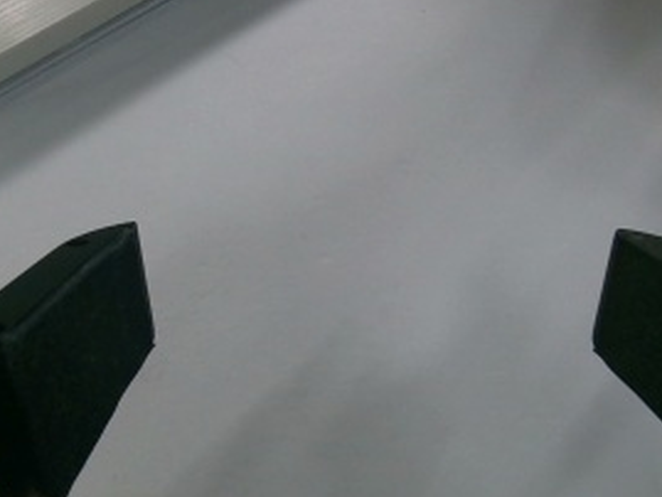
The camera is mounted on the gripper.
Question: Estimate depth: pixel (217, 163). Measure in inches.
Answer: 7.1

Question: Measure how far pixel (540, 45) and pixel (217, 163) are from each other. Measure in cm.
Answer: 12.8

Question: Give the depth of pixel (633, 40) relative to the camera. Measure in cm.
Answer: 20.0

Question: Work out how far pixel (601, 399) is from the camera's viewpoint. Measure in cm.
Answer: 12.8

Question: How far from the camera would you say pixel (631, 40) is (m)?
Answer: 0.200

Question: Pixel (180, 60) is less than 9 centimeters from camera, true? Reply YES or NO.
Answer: NO.

